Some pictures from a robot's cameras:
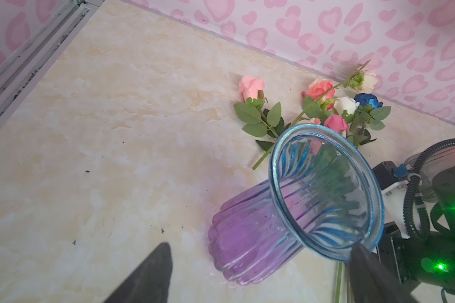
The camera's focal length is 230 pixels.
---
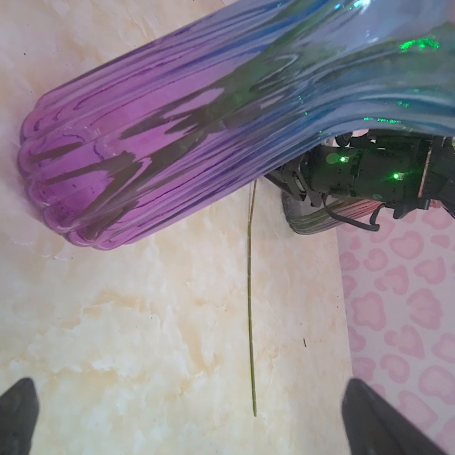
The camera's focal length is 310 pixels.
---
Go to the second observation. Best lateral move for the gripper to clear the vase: left.
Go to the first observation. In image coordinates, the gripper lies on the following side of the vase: left.
